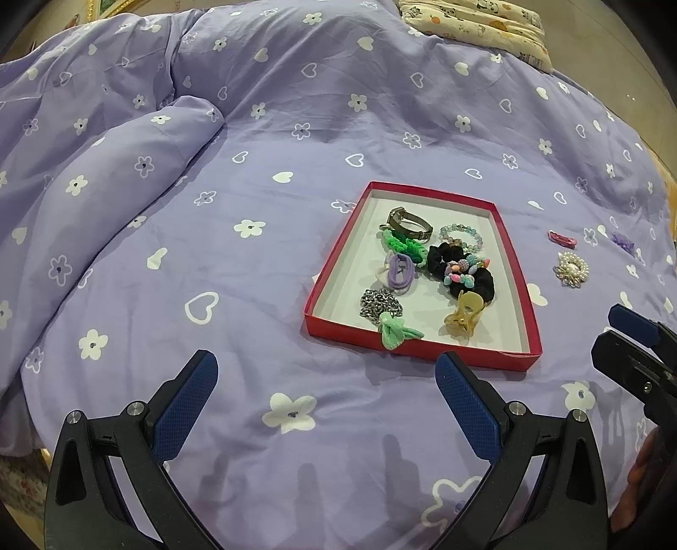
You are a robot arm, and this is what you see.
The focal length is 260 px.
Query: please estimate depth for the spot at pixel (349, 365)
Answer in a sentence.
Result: In camera coordinates, the spot at pixel (349, 365) has a depth of 8.0 inches.
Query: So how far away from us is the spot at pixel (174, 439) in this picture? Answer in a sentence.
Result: From where the picture was taken, the spot at pixel (174, 439) is about 2.5 inches away.
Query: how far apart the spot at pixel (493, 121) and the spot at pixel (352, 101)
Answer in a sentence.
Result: The spot at pixel (493, 121) and the spot at pixel (352, 101) sit about 13.3 inches from each other.
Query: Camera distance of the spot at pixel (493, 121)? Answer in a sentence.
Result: The estimated depth of the spot at pixel (493, 121) from the camera is 17.3 inches.
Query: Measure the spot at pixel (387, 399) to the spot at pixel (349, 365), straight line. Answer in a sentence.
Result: The distance from the spot at pixel (387, 399) to the spot at pixel (349, 365) is 1.6 inches.
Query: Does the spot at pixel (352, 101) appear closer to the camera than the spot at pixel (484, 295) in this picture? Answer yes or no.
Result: no
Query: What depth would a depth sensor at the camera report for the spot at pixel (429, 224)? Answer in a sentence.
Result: The spot at pixel (429, 224) is at a depth of 13.8 inches.
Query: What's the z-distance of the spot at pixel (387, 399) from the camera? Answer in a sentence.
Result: Seen from the camera, the spot at pixel (387, 399) lies at a depth of 7.2 inches.
